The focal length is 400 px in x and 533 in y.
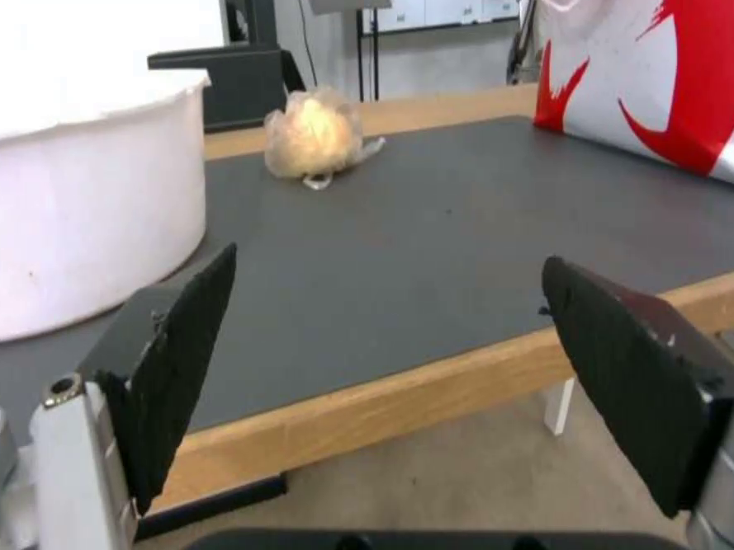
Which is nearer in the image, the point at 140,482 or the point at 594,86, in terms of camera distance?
the point at 140,482

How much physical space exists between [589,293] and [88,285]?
0.27m

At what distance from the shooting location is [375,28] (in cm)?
207.5

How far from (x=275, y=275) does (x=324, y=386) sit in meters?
0.10

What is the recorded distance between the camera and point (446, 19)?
2.87m

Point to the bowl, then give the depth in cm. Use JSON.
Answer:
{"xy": [77, 219], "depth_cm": 22.3}

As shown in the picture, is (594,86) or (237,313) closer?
(237,313)

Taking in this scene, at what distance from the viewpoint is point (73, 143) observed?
0.683 feet

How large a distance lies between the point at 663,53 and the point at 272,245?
0.37 m

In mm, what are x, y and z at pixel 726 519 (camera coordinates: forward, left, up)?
(73, -64, -33)

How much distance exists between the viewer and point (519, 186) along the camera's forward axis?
1.283ft

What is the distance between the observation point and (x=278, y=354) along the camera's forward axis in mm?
220

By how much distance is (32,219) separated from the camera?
0.21 metres

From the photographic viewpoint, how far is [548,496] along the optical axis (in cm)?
109.2

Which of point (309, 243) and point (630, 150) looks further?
point (630, 150)

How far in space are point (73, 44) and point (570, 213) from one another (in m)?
0.78

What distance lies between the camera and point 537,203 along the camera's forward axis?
0.36 m

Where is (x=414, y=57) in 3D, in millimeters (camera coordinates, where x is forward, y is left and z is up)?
(3095, -369, 1265)
